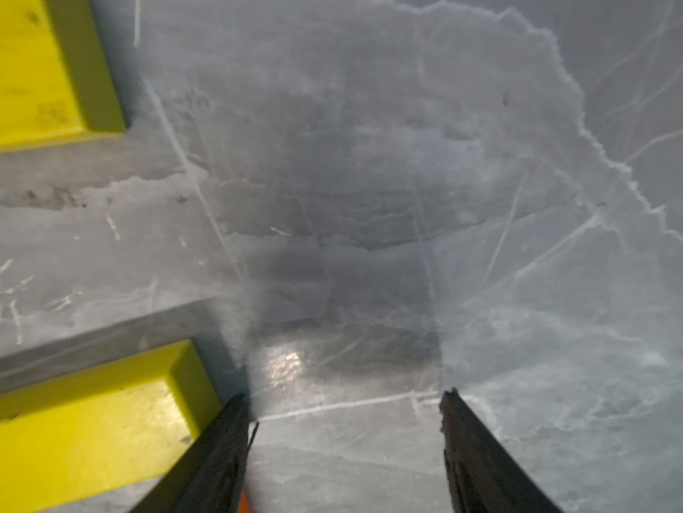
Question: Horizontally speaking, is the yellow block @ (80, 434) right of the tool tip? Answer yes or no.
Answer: No.

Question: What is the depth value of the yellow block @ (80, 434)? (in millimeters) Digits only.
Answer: 79

